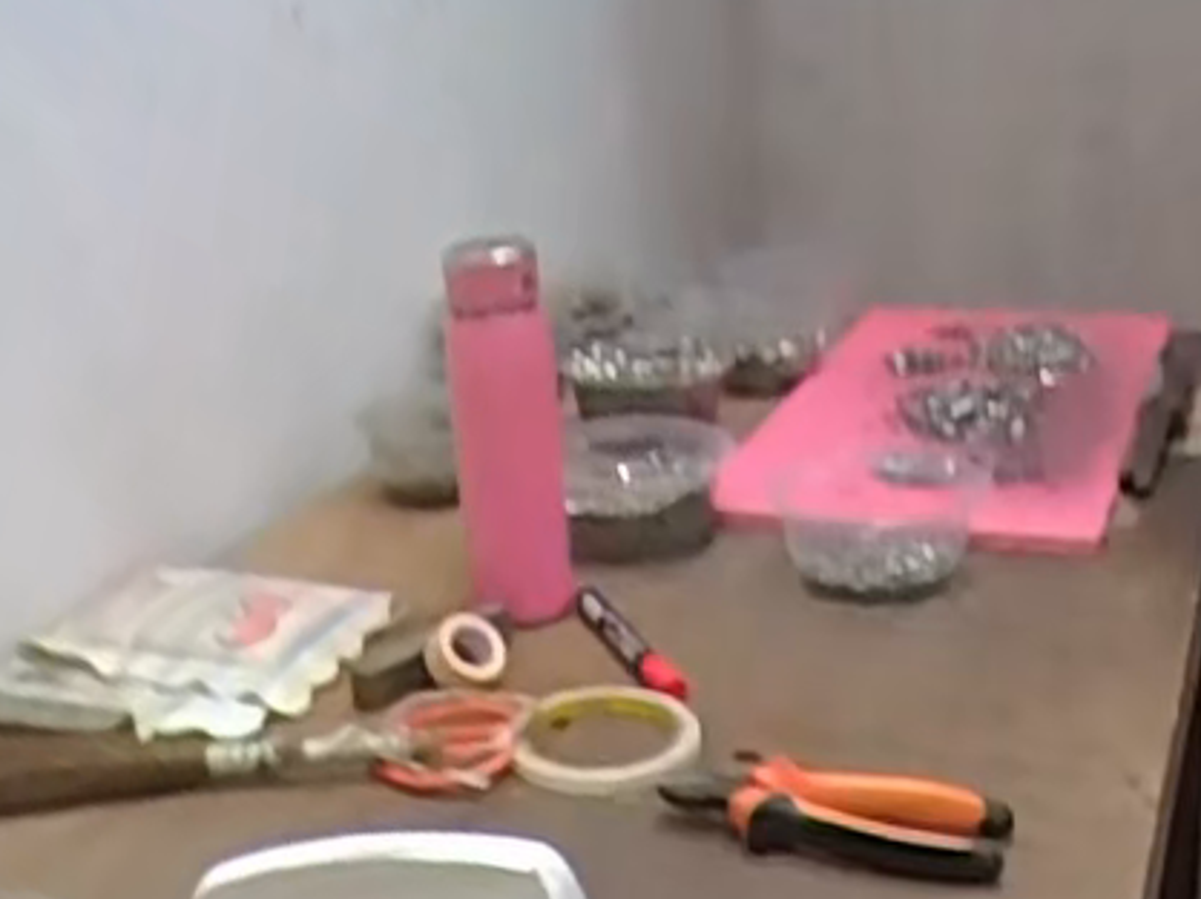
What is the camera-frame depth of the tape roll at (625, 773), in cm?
84.1
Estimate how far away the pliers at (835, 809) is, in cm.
75.0
